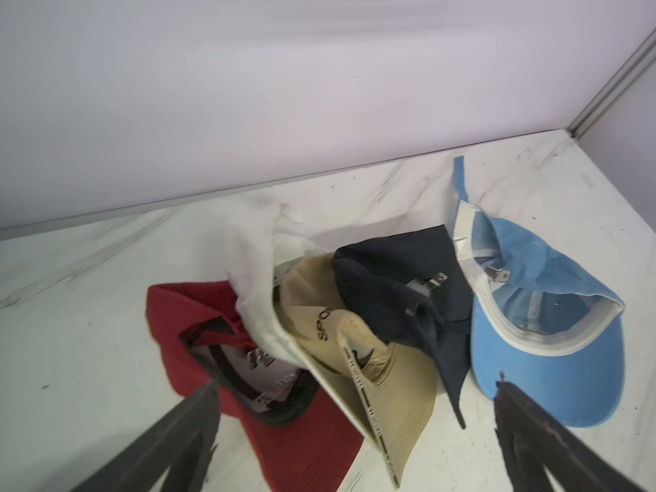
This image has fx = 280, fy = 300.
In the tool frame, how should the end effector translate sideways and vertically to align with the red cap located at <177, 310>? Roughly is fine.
left: 0.15 m and down: 0.06 m
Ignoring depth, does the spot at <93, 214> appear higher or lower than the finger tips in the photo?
higher
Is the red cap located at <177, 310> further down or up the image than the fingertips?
up
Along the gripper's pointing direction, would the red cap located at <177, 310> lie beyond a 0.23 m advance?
no
